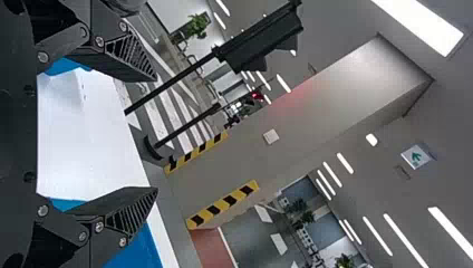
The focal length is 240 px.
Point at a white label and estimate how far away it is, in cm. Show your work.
Location: (414, 155)
Opposite edges: (409, 164), (423, 149)
Apparent size = √((423 − 409)² + (164 − 149)²) = 21 px
Actual size ≈ 24.5 cm
Distance = focal length × actual size ÷ apparent size = 240 × 24.5 ÷ 21 = 280.0 cm
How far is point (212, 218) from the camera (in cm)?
241.5
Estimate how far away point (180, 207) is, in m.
2.446
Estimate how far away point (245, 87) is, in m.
8.806
